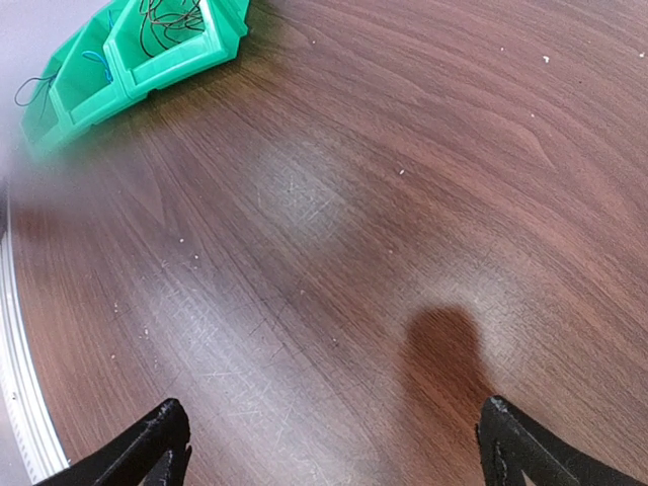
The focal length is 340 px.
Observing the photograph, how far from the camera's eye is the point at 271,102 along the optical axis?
24.7 cm

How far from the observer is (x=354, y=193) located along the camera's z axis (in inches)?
7.91

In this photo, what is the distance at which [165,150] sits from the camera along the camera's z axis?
27.9 centimetres

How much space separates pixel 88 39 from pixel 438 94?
0.44 metres

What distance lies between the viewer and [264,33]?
28.1 centimetres

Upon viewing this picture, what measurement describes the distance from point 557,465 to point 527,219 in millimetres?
137

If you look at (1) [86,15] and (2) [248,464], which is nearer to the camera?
(2) [248,464]

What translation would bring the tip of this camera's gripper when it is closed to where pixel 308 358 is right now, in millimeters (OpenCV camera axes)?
(-13, 11, 90)

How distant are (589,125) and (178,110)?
0.33m

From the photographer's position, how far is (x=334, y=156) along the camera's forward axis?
0.21m

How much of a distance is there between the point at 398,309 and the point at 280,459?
11.1 cm

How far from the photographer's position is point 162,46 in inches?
12.17

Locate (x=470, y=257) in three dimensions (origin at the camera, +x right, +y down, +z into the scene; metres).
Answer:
(0.073, 0.009, 0.168)

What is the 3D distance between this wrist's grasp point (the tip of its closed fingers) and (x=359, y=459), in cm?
9.0

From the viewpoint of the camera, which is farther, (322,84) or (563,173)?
(322,84)

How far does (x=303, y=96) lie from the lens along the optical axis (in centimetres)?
23.7

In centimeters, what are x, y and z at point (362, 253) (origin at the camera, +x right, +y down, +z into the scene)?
(1.9, 0.7, 18.9)

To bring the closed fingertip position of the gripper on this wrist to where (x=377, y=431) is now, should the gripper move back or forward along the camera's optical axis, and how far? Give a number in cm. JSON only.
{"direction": "forward", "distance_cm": 6.6}

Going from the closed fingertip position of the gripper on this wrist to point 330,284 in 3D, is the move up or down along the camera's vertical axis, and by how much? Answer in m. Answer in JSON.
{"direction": "up", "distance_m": 0.031}

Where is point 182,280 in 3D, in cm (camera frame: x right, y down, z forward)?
(-10.4, 2.8, 22.8)

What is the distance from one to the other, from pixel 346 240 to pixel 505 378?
11.4 centimetres

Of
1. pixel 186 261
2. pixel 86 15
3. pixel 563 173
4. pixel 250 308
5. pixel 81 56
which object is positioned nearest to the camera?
pixel 563 173

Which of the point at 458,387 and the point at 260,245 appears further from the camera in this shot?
the point at 260,245

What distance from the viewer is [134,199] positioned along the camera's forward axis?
0.28 metres

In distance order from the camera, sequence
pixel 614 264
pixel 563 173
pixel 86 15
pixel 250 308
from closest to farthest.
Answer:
pixel 614 264 < pixel 563 173 < pixel 250 308 < pixel 86 15

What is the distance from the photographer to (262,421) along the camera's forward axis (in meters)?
0.18

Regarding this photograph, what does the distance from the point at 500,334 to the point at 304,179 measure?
0.15m
